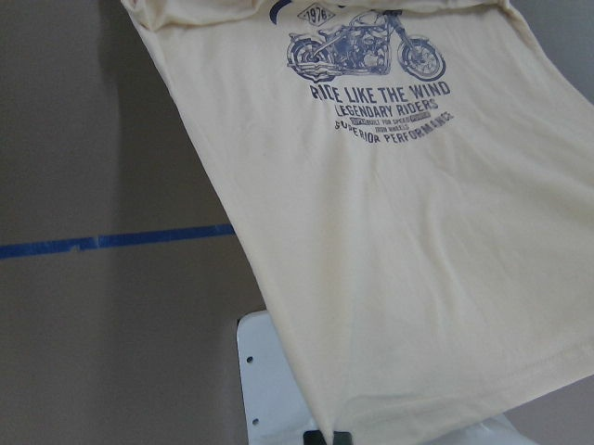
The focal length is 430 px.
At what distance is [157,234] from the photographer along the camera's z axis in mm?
362

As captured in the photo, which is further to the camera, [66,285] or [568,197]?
[568,197]

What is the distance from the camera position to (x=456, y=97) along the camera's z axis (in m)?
0.44

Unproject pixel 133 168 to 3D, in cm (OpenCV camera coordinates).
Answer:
(-13.6, -4.7, 35.7)

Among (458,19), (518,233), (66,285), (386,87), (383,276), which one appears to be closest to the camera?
(383,276)

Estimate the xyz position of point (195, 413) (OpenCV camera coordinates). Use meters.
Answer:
(-0.088, 0.163, 0.372)

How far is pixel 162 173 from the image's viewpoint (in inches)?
14.38

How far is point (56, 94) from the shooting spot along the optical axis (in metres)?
0.34

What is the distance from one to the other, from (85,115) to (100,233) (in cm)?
9.5

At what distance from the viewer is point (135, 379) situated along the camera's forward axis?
13.97 inches

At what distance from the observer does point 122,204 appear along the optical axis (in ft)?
1.17

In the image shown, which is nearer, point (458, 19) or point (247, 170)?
point (247, 170)

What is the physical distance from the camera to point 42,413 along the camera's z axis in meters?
0.33

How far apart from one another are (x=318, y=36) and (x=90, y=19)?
19.1cm

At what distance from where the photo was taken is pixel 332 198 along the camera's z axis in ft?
1.10

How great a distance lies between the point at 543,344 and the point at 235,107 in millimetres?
306

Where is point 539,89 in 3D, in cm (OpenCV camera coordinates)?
(27.3, -15.3, 48.5)

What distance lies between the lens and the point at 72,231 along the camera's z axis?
0.34 meters

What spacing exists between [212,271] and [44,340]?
0.14 metres

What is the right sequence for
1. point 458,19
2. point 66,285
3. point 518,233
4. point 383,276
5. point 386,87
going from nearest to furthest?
1. point 383,276
2. point 66,285
3. point 518,233
4. point 386,87
5. point 458,19

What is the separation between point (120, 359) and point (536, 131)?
45.9 cm

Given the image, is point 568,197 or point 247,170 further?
point 568,197

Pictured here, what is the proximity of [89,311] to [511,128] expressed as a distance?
0.43 meters
